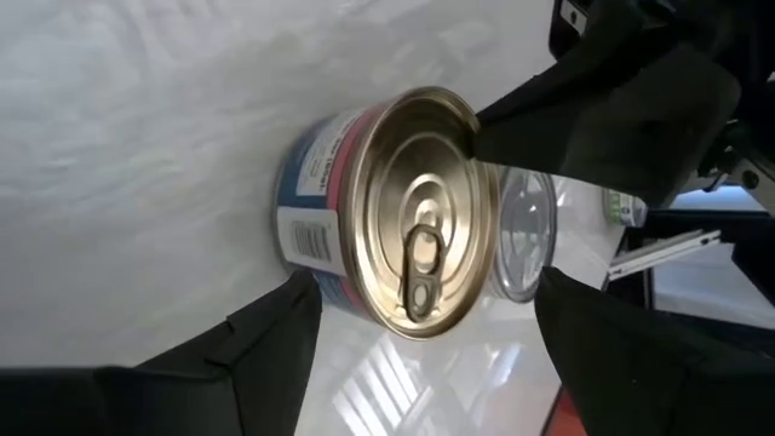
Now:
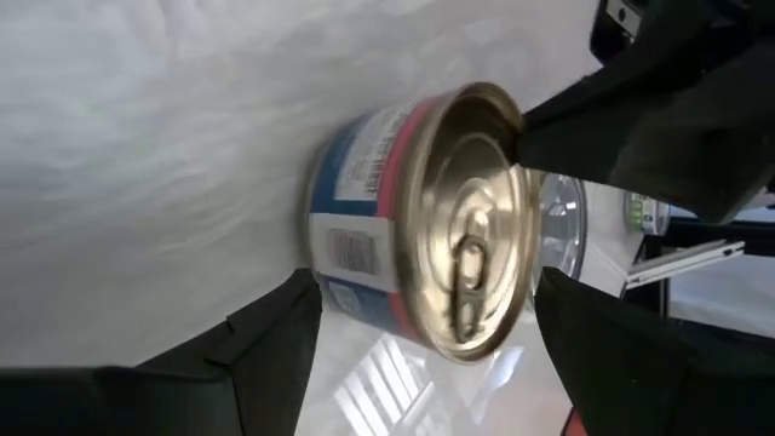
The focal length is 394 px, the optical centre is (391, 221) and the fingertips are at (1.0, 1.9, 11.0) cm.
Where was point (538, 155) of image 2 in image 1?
[491, 151]
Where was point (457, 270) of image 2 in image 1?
[408, 256]
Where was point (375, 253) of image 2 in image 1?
[328, 242]
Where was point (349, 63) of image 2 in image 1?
[322, 70]
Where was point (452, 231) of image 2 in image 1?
[403, 222]
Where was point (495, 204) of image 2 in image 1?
[451, 196]
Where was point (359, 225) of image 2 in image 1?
[314, 217]
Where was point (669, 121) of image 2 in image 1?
[611, 114]
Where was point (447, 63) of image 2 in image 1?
[421, 69]
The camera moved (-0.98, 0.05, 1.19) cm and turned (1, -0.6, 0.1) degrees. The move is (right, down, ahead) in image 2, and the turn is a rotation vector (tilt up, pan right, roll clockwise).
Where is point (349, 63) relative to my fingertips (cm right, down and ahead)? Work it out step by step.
Same point in image 1: (322, 70)
Lens distortion: small
With the camera's turn undone = (322, 70) rotated by (-1, 0.6, -0.1) degrees = (326, 78)
Disparity in x = 326 - 349 = -23 px
Pixels from centre = 326 - 391 = -65 px
Depth = (focal length * move right - pixels from centre * move ahead) / disparity = (394 * (-0.98) - (-65) * 1.19) / (-23) = (-386.12 - (-77.35)) / (-23) = -308.77 / (-23) = 13.4 cm
Right of the camera = (x - centre x) * depth / focal length = (349 - 391) * 13.4 / 394 = -1.4 cm
Down from the camera = (y - centre y) * depth / focal length = (63 - 221) * 13.4 / 394 = -5.4 cm
From the fingertips = (right, down, depth) - fingertips = (-1.4, -5.4, 13.4) - (1.0, 1.9, 11.0) = (-2.4, -7.3, 2.4) cm
Between the fingers? no
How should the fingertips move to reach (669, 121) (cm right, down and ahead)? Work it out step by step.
Same point in image 1: (611, 114)
Lens distortion: small
With the camera's turn undone = (611, 114) rotated by (-1, 0.6, -0.1) degrees = (615, 120)
Disparity in x = 615 - 669 = -54 px
Pixels from centre = 615 - 391 = 224 px
Depth = (focal length * move right - pixels from centre * move ahead) / disparity = (394 * (-0.98) - 224 * 1.19) / (-54) = (-386.12 - 266.56) / (-54) = -652.68 / (-54) = 12.1 cm
Right of the camera: about 8.7 cm
Down from the camera: about -3.1 cm
From the fingertips = (right, down, depth) - fingertips = (8.7, -3.1, 12.1) - (1.0, 1.9, 11.0) = (7.7, -5.0, 1.1) cm
Between the fingers? no
